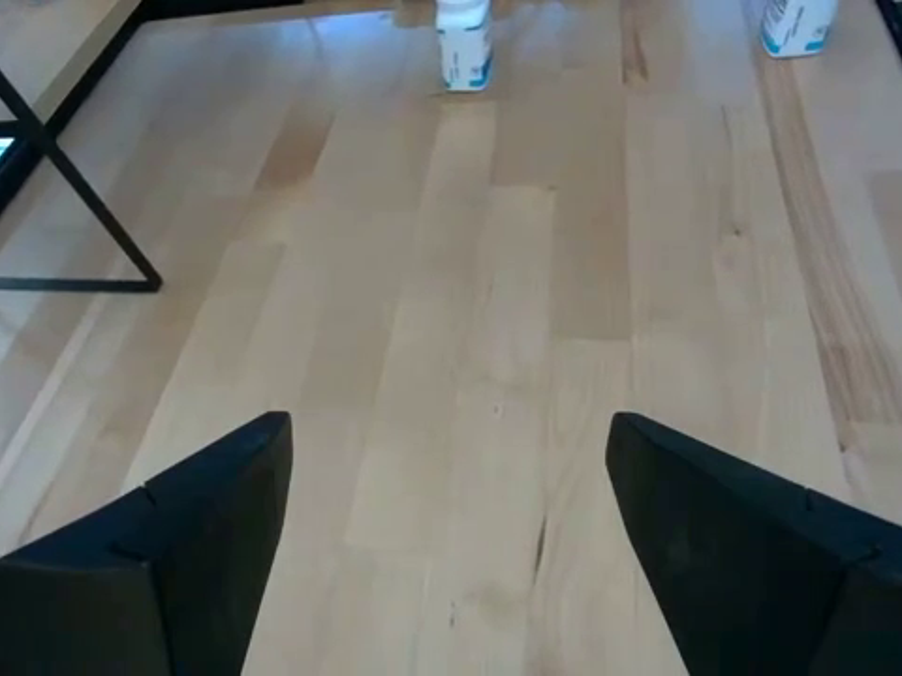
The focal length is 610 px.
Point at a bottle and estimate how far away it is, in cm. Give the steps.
Position in the image: (459, 34)
Edge pixels: (443, 46), (490, 44)
Span in pixels = √((490 - 443)² + (46 - 44)²) = 47 px
Real span ≈ 3.7 cm
Distance = focal length × real span / span in pixels = 610 × 3.7 / 47 = 48.0 cm
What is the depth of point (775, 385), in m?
0.315
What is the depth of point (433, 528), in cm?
30.7
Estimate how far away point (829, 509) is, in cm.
6.8
